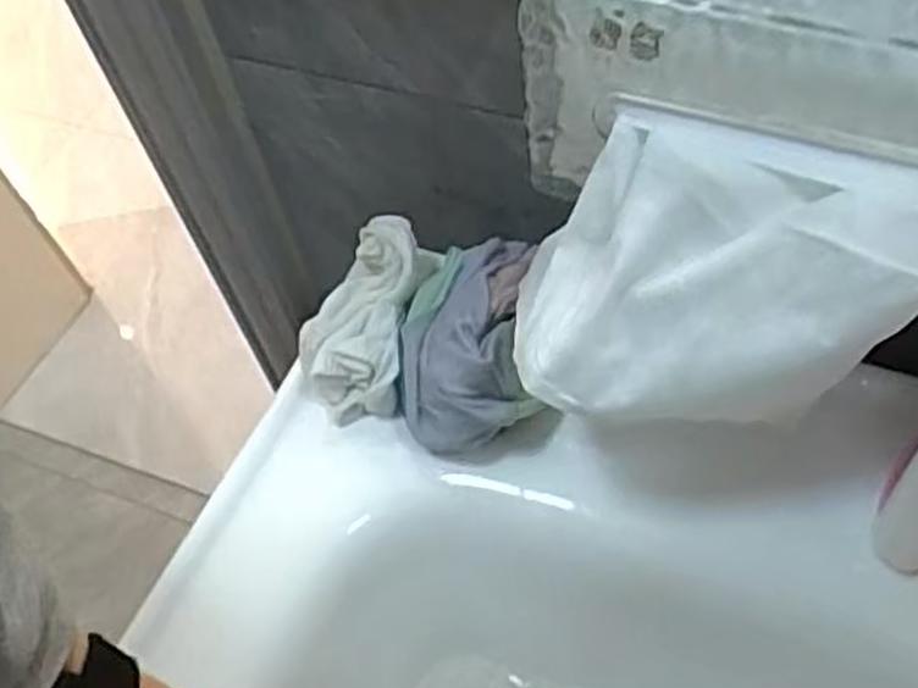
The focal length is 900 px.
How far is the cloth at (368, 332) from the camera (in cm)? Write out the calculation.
Edges: (397, 215), (333, 424)
Actual span ≈ 11.4 cm
Span in the image = sqrt((397 - 333)^2 + (424 - 215)^2) = 219 px
Distance from the camera = focal length * actual span / span in the image = 900 * 11.4 / 219 = 46.8 cm
